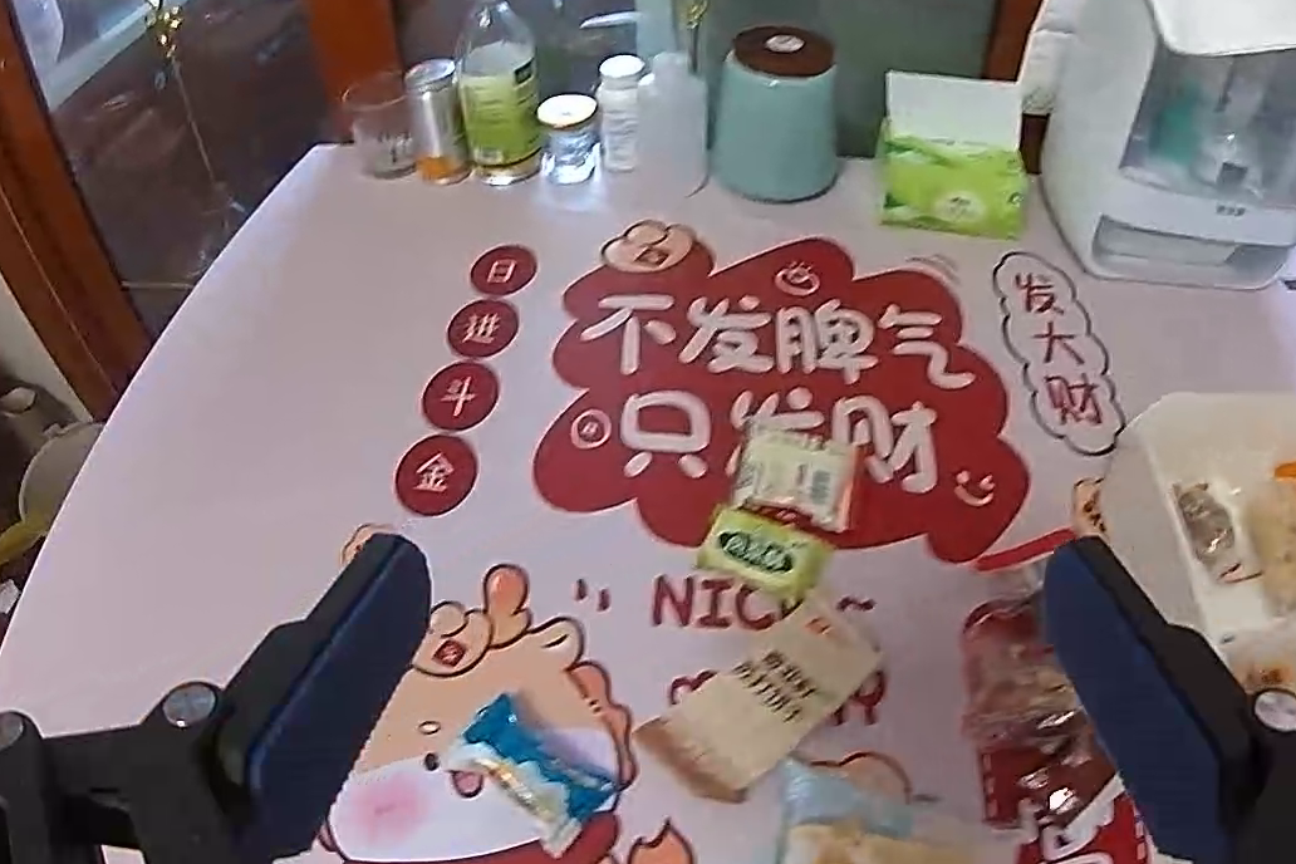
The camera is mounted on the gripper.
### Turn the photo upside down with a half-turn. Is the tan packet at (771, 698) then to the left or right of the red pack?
right

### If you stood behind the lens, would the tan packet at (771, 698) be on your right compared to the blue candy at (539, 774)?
yes

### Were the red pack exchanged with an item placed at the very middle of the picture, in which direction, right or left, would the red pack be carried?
left

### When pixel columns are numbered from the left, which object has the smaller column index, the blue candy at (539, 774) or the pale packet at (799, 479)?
the blue candy

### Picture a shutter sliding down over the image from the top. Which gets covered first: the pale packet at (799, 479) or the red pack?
the pale packet

